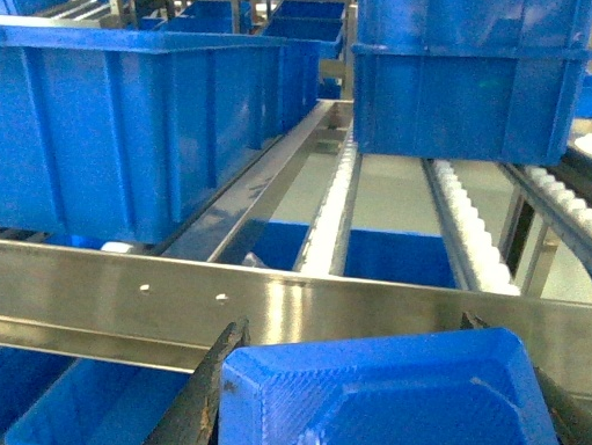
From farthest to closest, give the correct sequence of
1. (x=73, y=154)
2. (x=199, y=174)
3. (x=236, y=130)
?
(x=236, y=130) > (x=199, y=174) > (x=73, y=154)

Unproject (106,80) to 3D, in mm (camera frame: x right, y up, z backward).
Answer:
(-136, 102, -342)

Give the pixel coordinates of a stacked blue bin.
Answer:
(463, 95)

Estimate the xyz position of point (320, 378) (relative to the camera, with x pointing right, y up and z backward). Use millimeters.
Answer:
(3, -21, -62)

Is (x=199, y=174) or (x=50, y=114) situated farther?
(x=199, y=174)

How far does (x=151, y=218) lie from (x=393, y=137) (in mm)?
468

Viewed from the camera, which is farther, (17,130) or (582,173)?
(582,173)

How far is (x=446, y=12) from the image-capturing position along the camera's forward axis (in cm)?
66.3

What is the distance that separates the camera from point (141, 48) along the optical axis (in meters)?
0.343

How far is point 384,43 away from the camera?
700mm

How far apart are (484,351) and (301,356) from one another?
2.6 centimetres

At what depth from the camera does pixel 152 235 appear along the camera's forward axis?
39.5cm

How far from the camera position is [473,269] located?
413mm

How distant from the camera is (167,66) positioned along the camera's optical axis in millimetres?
369

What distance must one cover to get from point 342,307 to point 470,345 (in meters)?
0.256

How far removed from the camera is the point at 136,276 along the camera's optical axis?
1.125ft

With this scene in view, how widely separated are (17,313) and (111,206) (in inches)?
4.33

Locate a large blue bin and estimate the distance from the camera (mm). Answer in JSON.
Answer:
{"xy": [81, 117], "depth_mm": 365}

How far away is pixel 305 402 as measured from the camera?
6.0cm
